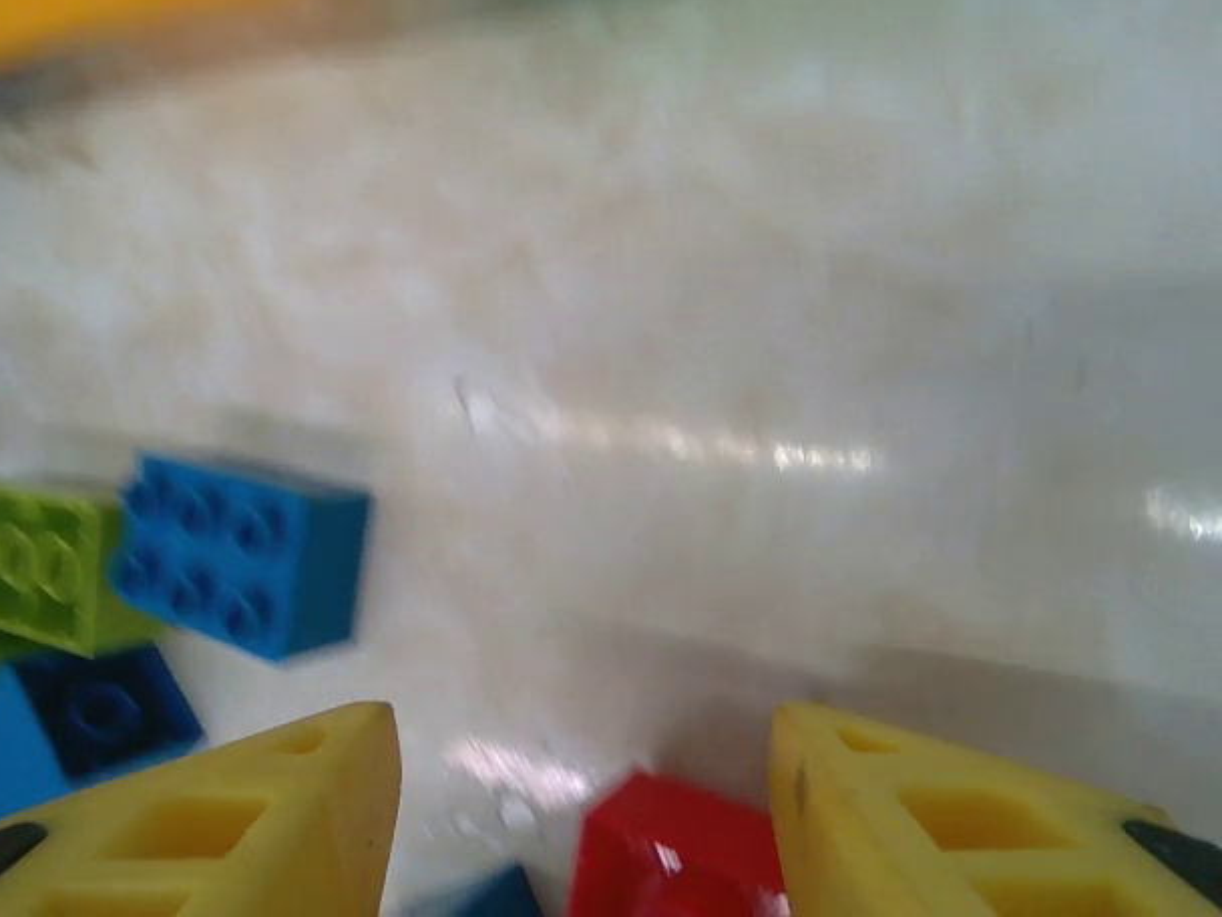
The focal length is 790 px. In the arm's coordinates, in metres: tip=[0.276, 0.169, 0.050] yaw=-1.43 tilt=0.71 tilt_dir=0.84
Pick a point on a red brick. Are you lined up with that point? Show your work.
Red brick: at (676, 861)
Spot straight below the gripper: (695, 678)
Gap right in the image: about 0.005 m (measured parallel to the ground, though from here the point appears left of the landing spot)
Gap up in the image: about -0.020 m
Image right, in the arm's axes = (cos(yaw), sin(yaw)) = (cos(-1.43), sin(-1.43)) = (0.140, -0.990)
Image up, in the arm's axes = (-sin(yaw), cos(yaw)) = (0.990, 0.140)
Move = gap right * image right + gap up * image up = 0.005 * (0.140, -0.990) + (-0.020) * (0.990, 0.140) = (-0.019, -0.008) m
Target = tip + move = (0.276, 0.169) + (-0.019, -0.008) = (0.257, 0.161) m
Length of the move = sqrt((-0.019)^2 + (-0.008)^2) = 0.021 m
Lined up (within 0.02 m)? 0.021 >= 0.02, so no
